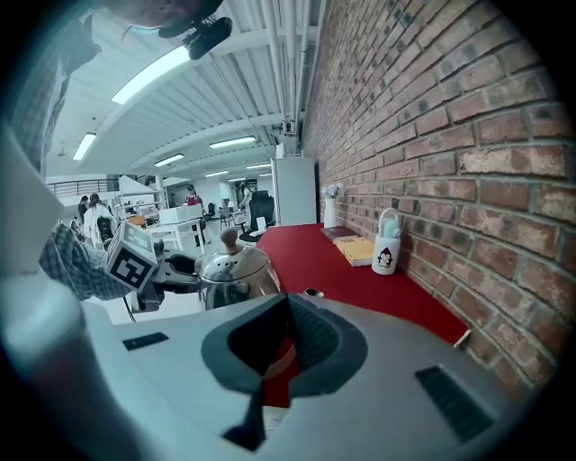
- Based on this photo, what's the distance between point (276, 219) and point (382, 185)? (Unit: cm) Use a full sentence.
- Point (276, 219) and point (382, 185) are 140.8 cm apart.
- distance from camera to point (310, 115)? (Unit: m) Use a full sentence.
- The distance between the lens and point (310, 115) is 1.756 m.
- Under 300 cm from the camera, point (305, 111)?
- Yes.
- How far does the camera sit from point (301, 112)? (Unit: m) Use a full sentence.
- The distance between the lens and point (301, 112) is 2.340 m.
